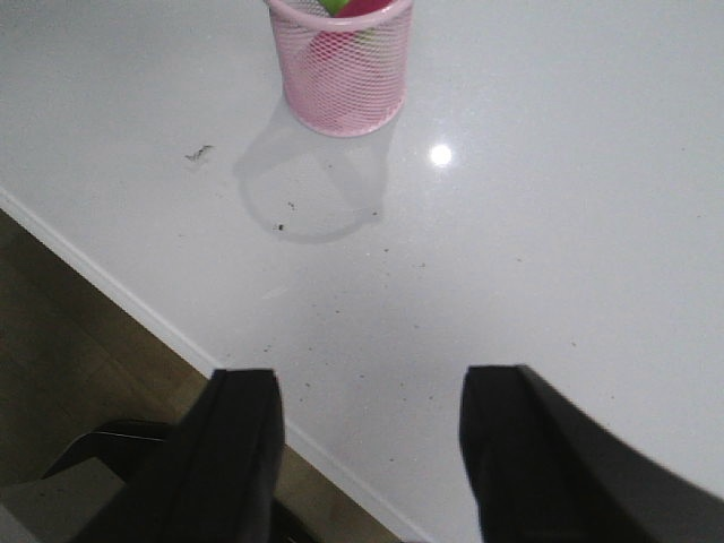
how far away is the spot at (x=92, y=131) from the spot at (x=566, y=39)
In cm, please. A rough figure will do. Answer in a sentence. Answer: distance from the spot at (x=566, y=39) to the spot at (x=92, y=131) is roughly 33 cm
how far past the spot at (x=152, y=510) is the spot at (x=229, y=89), depth-wise
In cm, please. A rough figure will do. Answer in a sentence. Answer: Measured from the camera, the spot at (x=229, y=89) sits behind the spot at (x=152, y=510) by 30 cm.
camera to the spot at (x=652, y=210) distance pls
In cm, please. A rough figure will do. Answer in a sentence. Answer: The spot at (x=652, y=210) sits 34 cm from the camera.
Tell me which of the spot at (x=414, y=459) and the spot at (x=92, y=131) sits nearer to the lens. Answer in a sentence. Answer: Between the spot at (x=92, y=131) and the spot at (x=414, y=459), the nearer to the camera turns out to be the spot at (x=414, y=459).
is the spot at (x=566, y=39) further away than 20 cm from cam
True or false? Answer: True
